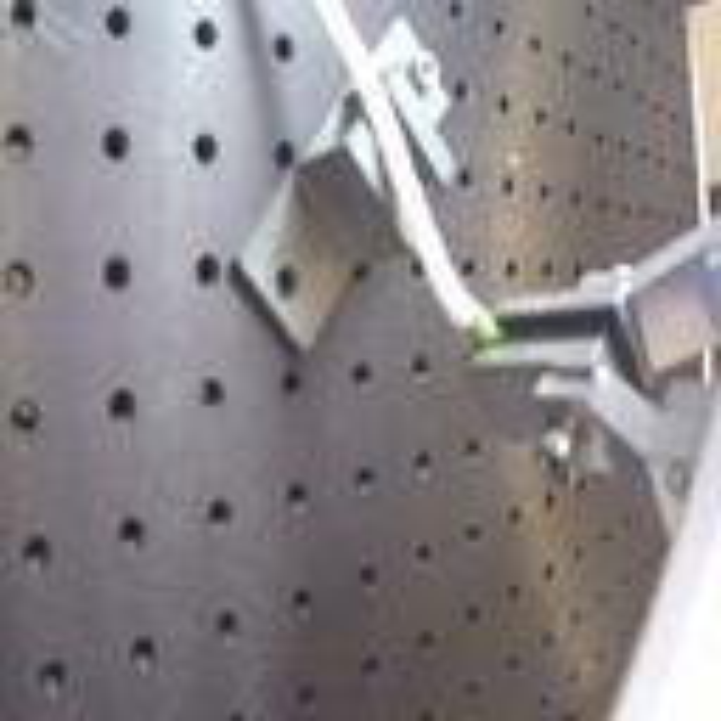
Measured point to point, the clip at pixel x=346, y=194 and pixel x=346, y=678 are 115 mm apart.
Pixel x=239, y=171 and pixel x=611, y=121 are 206 mm apart.
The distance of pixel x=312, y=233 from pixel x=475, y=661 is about 142 mm.
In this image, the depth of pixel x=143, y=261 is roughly 142 mm.
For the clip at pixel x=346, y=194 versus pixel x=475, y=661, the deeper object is pixel x=475, y=661.
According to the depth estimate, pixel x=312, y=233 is 168 mm from the camera.
